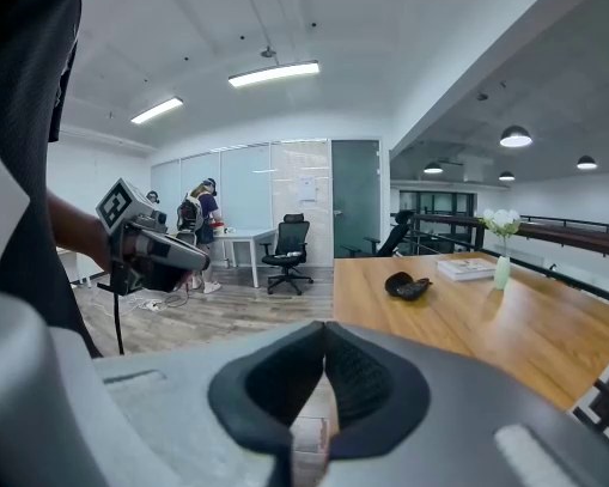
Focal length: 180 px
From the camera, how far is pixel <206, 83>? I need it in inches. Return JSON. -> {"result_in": 93.7}
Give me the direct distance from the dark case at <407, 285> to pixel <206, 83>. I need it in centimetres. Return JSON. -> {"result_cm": 412.3}
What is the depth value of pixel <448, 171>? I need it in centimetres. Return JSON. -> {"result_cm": 419.1}
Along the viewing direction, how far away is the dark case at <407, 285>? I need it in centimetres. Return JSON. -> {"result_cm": 59.2}
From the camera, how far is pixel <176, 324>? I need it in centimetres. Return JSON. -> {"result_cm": 165.7}
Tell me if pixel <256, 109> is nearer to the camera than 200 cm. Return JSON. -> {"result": false}
